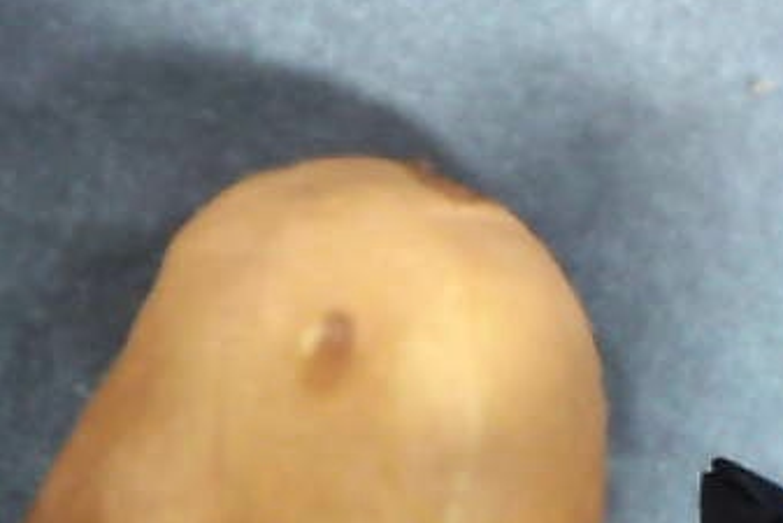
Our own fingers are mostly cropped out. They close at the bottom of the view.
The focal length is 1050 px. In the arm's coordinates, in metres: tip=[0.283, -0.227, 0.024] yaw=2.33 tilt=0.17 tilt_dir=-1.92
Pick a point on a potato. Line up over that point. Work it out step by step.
Potato: at (319, 498)
Where the gripper would land: (349, 500)
Gap right in the picture ≈ 0.000 m
Gap up in the picture ≈ 0.015 m
Picture right, in the arm's axes = (cos(yaw), sin(yaw)) = (cos(2.33), sin(2.33)) = (-0.688, 0.725)
Picture up, in the arm's axes = (-sin(yaw), cos(yaw)) = (-0.725, -0.688)
Move = gap right × picture right + gap up × picture up = 0.000 × (-0.688, 0.725) + 0.015 × (-0.725, -0.688) = (-0.011, -0.010) m
Goal = tip + move = (0.283, -0.227) + (-0.011, -0.010) = (0.272, -0.237) m
Length of the move = √((-0.011)² + (-0.010)²) = 0.015 m
Lined up to begin with (within 0.02 m)? 0.015 < 0.02, so yes
